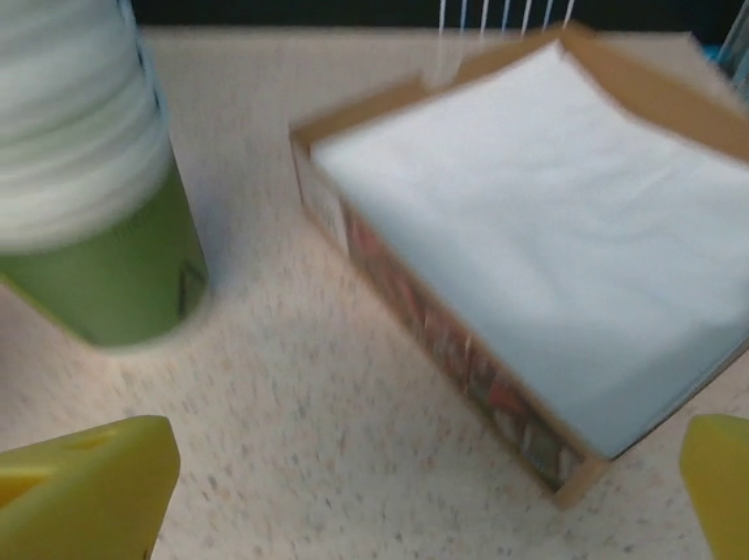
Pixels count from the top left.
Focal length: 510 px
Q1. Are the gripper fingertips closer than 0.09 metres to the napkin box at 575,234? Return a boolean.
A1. false

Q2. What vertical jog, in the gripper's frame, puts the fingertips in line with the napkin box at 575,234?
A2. down 0.037 metres

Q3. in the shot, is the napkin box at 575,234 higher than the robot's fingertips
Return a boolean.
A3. true

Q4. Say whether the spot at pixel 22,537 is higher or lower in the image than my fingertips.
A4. lower

